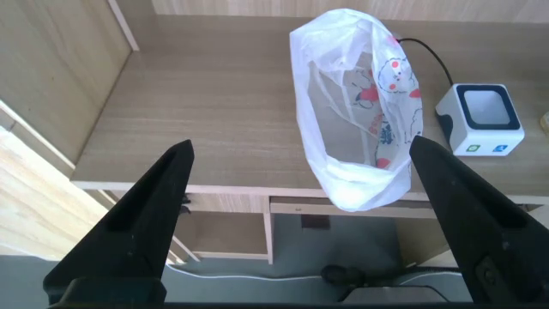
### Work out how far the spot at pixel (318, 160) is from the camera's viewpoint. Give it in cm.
Approximately 37.4 centimetres.

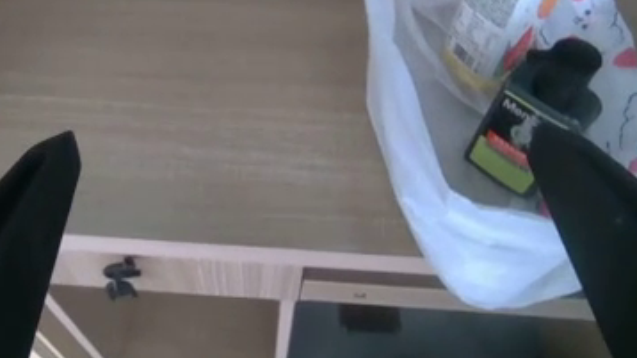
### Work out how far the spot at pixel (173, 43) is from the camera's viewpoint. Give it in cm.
Approximately 54.2 centimetres.

